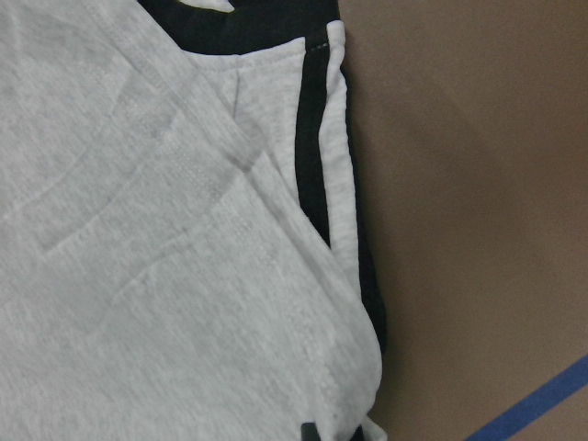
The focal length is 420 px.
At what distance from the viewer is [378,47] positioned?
184 mm

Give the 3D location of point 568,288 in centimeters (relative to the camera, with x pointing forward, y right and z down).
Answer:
(17.5, 11.3, 2.8)

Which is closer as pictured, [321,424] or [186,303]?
[321,424]

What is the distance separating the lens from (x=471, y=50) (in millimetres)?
178

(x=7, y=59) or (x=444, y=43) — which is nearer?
(x=444, y=43)

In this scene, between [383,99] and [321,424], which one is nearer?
[321,424]

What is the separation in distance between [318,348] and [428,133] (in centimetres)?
10.0

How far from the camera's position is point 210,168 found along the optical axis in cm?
19.6

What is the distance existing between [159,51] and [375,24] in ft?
0.34

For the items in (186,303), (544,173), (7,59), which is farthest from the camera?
(7,59)

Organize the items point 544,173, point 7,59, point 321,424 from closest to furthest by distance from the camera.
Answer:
point 321,424, point 544,173, point 7,59

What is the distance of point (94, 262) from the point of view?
0.21 m

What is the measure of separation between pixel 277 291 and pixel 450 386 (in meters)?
0.09

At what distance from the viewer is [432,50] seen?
180 mm

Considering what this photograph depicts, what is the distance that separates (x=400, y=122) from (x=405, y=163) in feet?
0.06

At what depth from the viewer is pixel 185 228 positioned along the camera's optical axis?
200 millimetres

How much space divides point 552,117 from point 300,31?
113 millimetres

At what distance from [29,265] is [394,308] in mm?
183

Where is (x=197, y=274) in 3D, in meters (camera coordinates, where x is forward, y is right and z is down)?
(0.199, -0.046, 0.026)

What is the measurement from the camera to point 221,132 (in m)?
0.20

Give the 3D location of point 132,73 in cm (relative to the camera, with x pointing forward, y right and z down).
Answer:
(20.7, -7.9, -7.1)

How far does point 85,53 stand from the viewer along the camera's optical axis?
21.4cm

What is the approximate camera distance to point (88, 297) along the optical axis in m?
0.21
